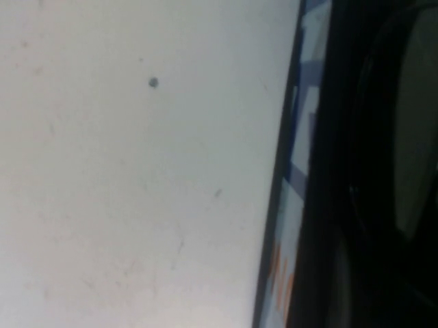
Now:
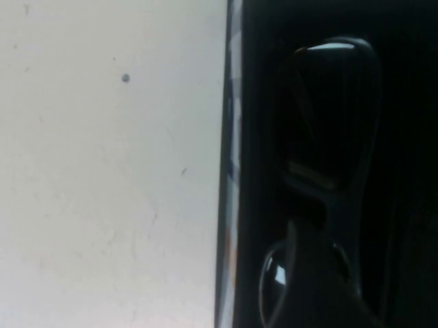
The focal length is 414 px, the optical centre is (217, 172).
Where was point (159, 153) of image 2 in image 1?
[185, 166]
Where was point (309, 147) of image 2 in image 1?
[383, 167]
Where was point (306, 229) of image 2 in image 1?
on the gripper
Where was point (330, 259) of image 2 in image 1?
on the gripper
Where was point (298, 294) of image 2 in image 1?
on the gripper
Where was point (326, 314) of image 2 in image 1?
on the gripper
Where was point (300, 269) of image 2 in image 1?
on the gripper
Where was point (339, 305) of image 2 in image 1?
on the gripper
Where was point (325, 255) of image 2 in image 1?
on the gripper
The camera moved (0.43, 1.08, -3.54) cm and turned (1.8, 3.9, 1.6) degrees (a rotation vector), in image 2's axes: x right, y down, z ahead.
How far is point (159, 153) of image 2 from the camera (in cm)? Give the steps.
Match in image 1: (185, 166)
Lens distortion: small
Without the rotation = (185, 166) rotated by (-1.8, -3.9, -1.6) degrees = (156, 180)
Disparity in y = 180 - 153 = 27 px
Pixels from centre = 180 - 172 = 8 px
Depth = (focal length * move down - pixels from centre * move ahead) / disparity = (414 * 1.08 - 8 * (-3.54)) / 27 = (447.12 - (-28.32)) / 27 = 475.44 / 27 = 17.6 cm
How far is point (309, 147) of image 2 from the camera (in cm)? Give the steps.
Match in image 1: (383, 167)
Lens distortion: small
Without the rotation = (383, 167) rotated by (-1.8, -3.9, -1.6) degrees = (351, 176)
Disparity in x = 351 - 309 = 42 px
Pixels from centre = 351 - 217 = 134 px
Depth = (focal length * move right - pixels from centre * move ahead) / disparity = (414 * 0.43 - 134 * (-3.54)) / 42 = (178.02 - (-474.36)) / 42 = 652.38 / 42 = 15.5 cm
